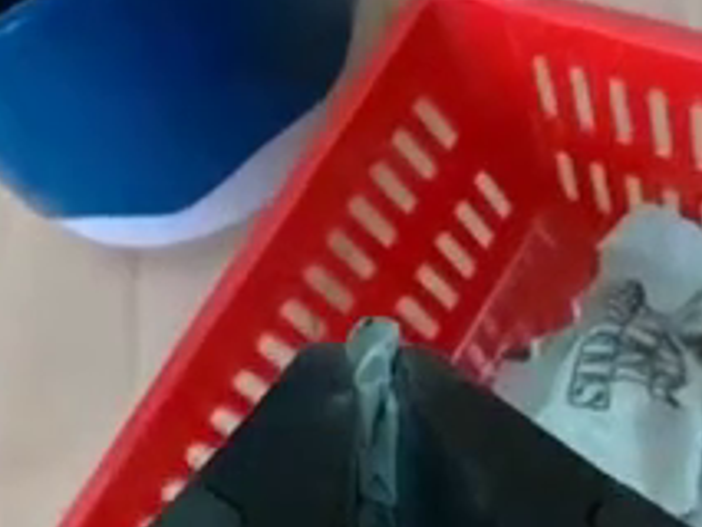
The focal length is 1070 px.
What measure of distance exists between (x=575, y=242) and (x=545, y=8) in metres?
0.055

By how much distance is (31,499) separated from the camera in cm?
23.7

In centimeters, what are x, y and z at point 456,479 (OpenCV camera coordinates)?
(0.7, 1.6, 7.9)

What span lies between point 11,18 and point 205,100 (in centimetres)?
4.3

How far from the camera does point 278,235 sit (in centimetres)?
17.2

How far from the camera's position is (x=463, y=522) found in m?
0.077

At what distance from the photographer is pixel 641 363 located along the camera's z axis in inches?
6.69

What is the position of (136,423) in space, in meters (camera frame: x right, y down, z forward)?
(-0.034, 0.025, 0.165)

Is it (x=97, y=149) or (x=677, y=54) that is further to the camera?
(x=97, y=149)

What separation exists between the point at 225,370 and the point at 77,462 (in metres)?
0.081

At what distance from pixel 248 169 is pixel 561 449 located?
150 mm

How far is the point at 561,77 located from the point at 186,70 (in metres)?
0.070

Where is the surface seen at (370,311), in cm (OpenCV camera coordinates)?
(0.3, 0.8, 19.1)

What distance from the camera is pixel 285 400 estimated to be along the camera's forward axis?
3.59 inches

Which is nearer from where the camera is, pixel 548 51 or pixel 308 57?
pixel 548 51

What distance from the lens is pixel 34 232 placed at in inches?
10.72

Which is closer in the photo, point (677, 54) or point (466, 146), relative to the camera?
point (677, 54)

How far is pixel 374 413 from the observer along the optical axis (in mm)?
95

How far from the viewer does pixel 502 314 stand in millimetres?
207

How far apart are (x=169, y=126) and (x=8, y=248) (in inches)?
3.50

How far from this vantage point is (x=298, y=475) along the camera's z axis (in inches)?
2.99
